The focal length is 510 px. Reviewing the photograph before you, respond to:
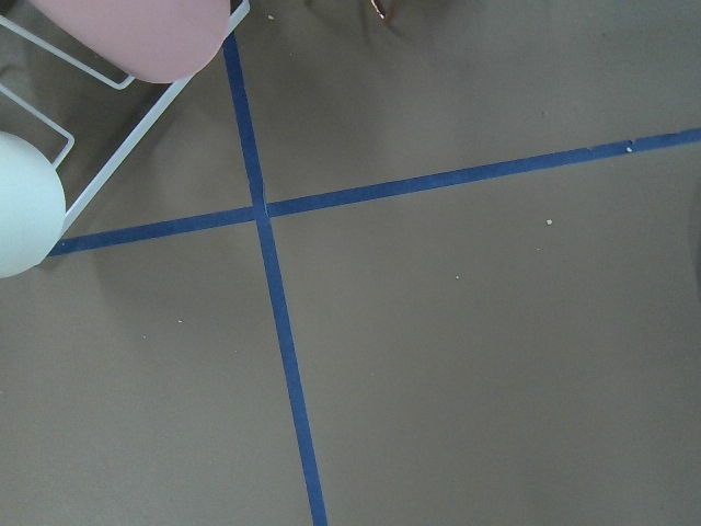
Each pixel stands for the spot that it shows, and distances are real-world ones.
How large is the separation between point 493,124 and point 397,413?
0.21 metres

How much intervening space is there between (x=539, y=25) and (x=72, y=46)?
12.11 inches

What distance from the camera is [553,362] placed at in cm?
36.0

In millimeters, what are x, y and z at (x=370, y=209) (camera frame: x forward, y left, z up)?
(344, -13, 38)

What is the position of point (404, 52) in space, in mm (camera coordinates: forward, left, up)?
(339, -36, 142)

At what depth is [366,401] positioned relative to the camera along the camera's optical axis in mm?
351

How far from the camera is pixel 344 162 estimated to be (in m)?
0.34

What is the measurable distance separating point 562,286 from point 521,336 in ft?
0.15

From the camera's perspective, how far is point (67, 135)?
325mm

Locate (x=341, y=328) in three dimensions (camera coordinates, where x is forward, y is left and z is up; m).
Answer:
(0.347, 0.007, -0.042)

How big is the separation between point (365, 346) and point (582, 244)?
0.17 meters

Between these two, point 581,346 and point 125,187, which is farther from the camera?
point 581,346

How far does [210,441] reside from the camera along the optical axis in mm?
345

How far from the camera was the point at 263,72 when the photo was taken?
0.33m

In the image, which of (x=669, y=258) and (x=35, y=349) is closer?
(x=35, y=349)

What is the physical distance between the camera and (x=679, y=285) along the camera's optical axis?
36.4cm

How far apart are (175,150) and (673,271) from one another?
354mm

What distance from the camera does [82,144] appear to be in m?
0.33

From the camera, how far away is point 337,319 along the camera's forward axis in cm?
34.7

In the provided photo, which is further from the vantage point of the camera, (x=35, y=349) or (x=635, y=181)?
(x=635, y=181)

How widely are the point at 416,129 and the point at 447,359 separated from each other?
15.9 centimetres
